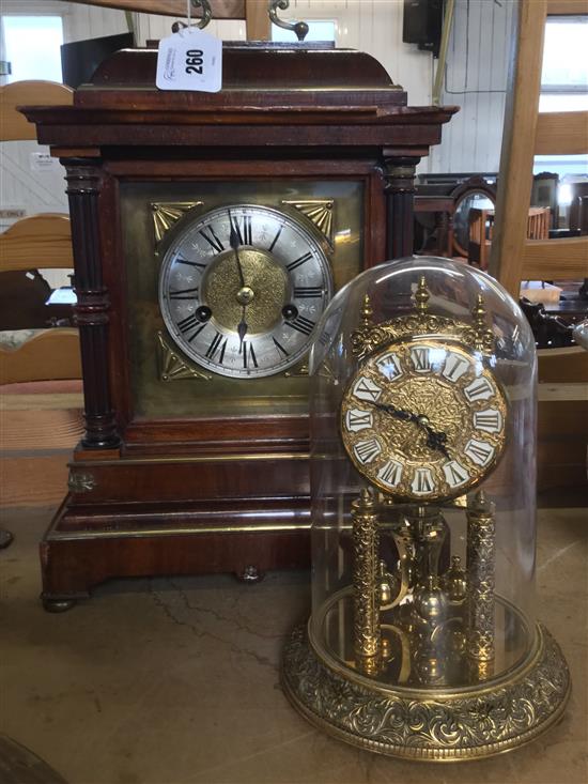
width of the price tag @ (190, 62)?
4.6 cm

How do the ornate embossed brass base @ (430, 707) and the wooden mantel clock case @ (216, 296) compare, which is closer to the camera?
the ornate embossed brass base

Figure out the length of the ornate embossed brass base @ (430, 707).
16.7 cm

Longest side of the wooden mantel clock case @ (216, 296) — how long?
40.4 cm

